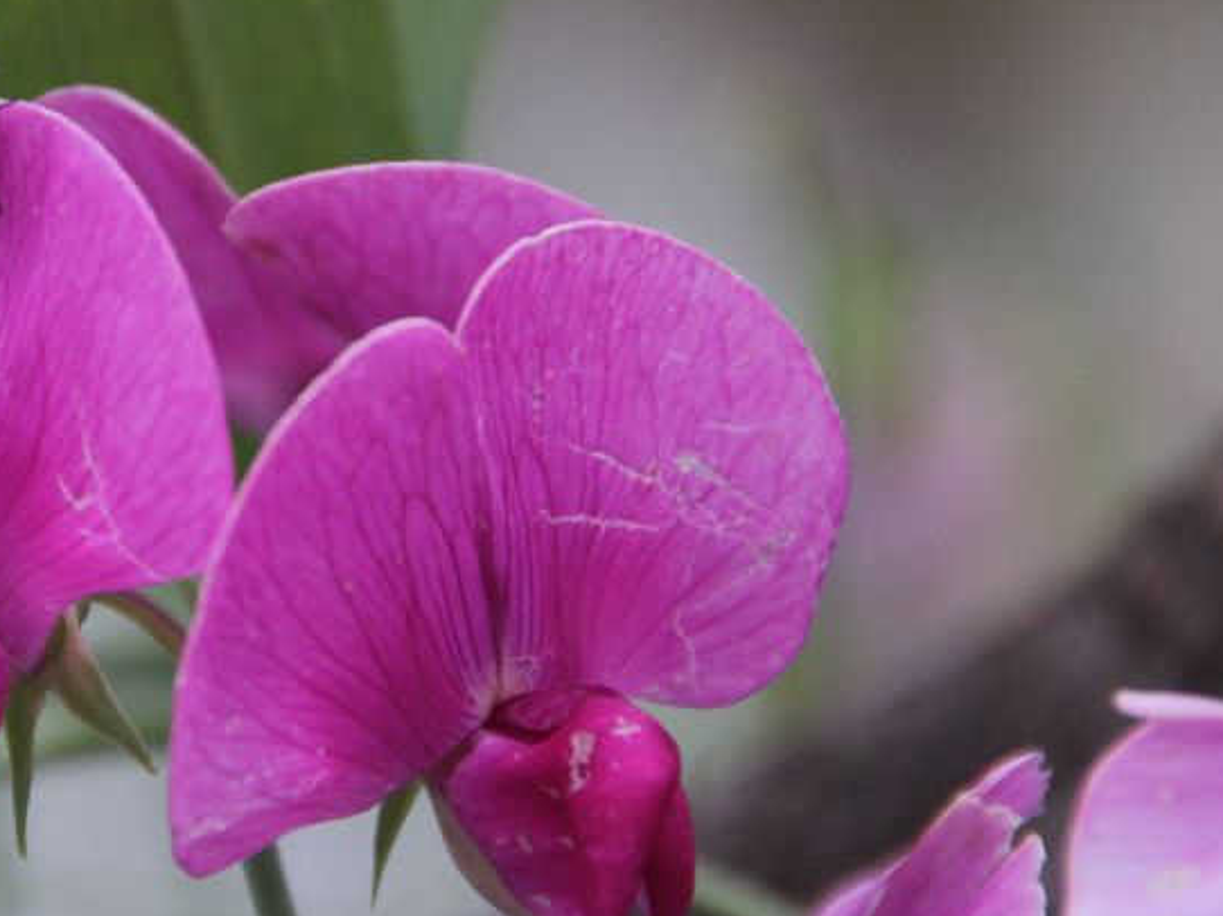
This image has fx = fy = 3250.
1. How wide is the pink flower at (504, 547) from the gripper's point of view?
0.021m
2. How far back from the lens is the flower sepal at (75, 700)?
0.116m
